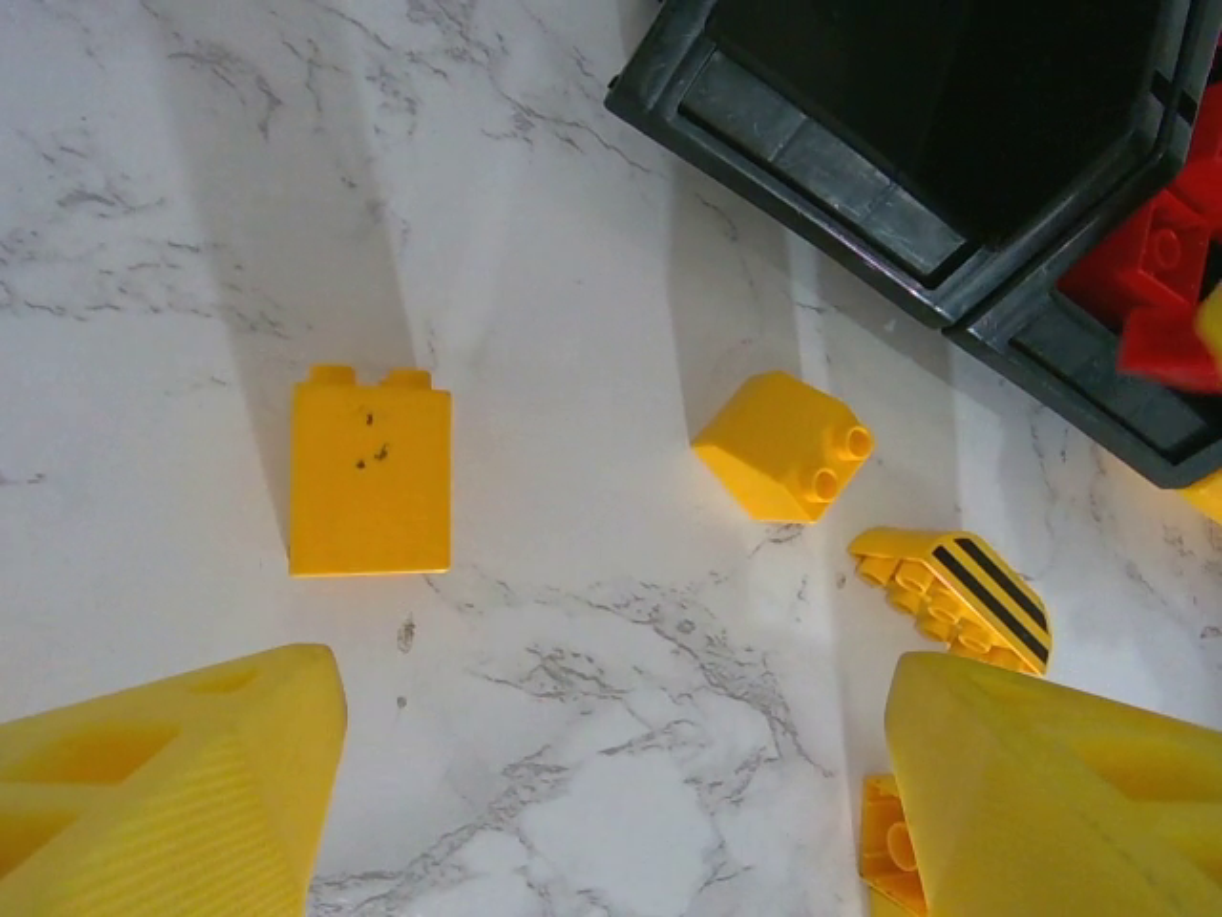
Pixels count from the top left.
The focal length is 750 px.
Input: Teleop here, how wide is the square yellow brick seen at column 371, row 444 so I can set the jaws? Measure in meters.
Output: 0.031 m
